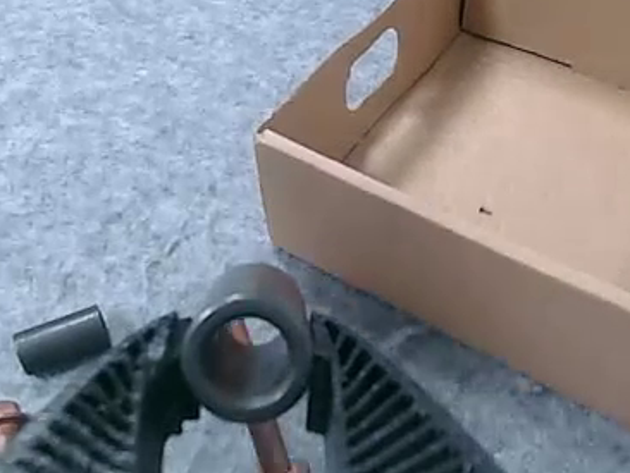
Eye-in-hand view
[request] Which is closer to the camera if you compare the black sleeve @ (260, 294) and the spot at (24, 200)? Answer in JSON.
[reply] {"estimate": "black sleeve @ (260, 294)"}
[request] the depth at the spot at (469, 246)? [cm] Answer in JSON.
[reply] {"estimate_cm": 26.5}
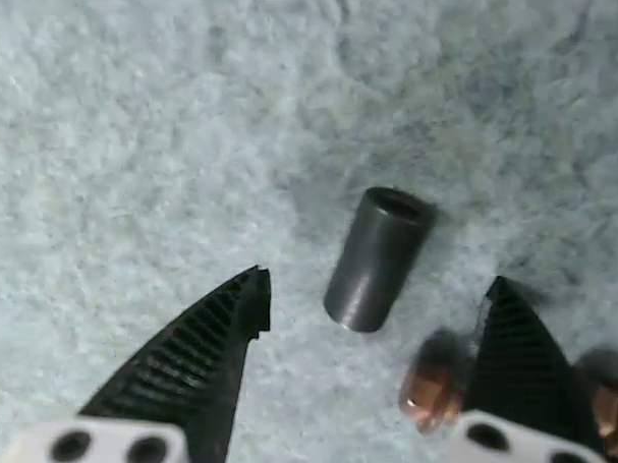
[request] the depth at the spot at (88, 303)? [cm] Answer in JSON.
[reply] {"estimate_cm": 19.4}
